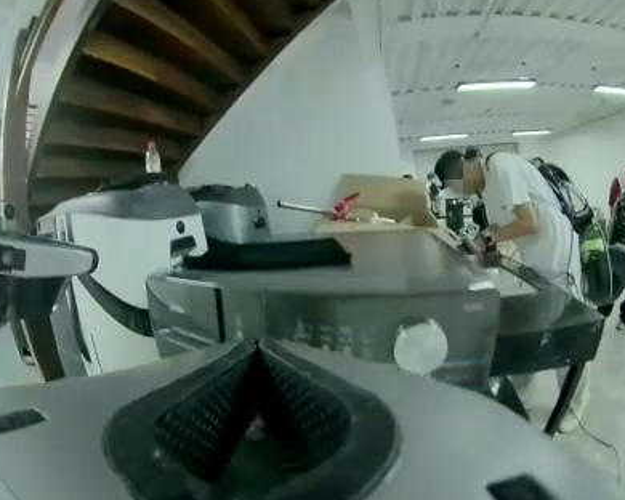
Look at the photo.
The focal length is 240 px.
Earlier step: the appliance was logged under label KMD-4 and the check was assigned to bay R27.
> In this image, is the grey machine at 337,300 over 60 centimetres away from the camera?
no
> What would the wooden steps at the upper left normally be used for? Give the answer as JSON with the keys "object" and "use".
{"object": "staircase", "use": "walking up and down between floors"}
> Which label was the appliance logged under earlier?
The appliance was logged under label KMD-4.
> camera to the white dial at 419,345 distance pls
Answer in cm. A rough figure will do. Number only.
29
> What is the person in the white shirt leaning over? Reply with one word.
Table
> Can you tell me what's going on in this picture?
A wrist or gripper camera looks out over a dark grey appliance with a round pale knob in a white-walled room, with a curved wooden staircase at the left and a person in a white shirt bending over a table at the right.
